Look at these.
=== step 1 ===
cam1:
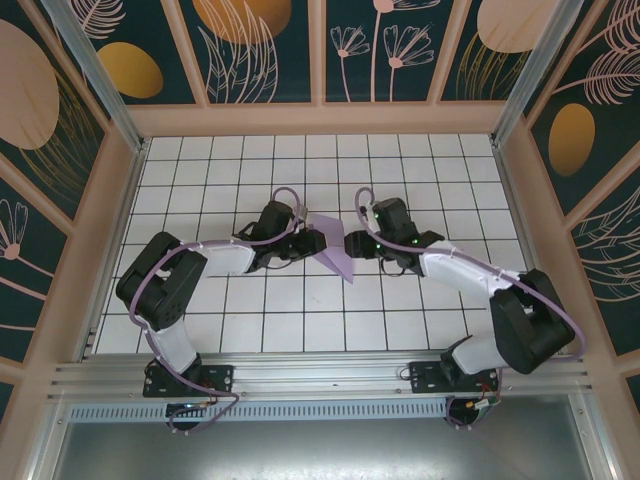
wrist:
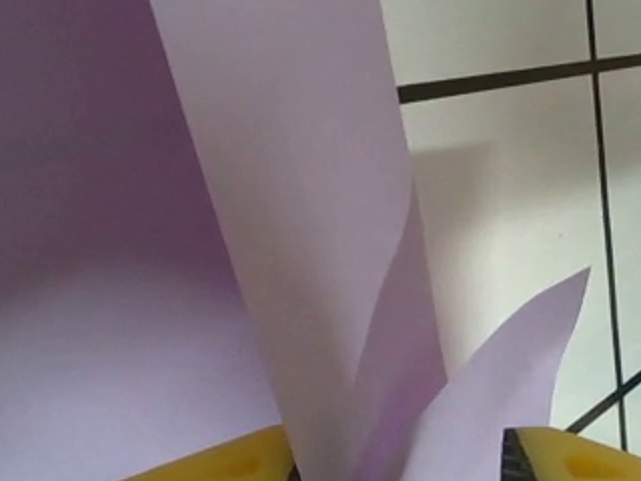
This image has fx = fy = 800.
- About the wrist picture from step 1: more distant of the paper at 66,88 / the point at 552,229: the point at 552,229
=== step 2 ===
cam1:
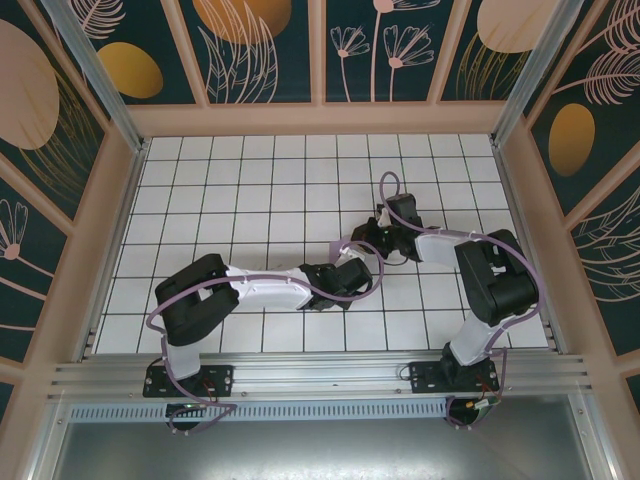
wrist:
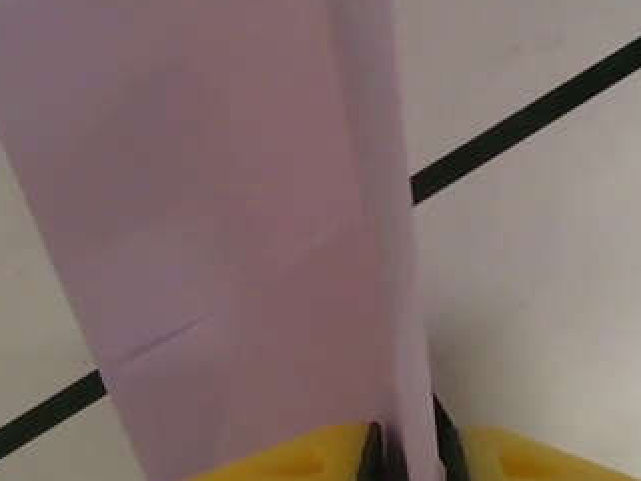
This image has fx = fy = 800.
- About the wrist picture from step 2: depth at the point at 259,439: 5 inches
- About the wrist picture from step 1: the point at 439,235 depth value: 7 inches
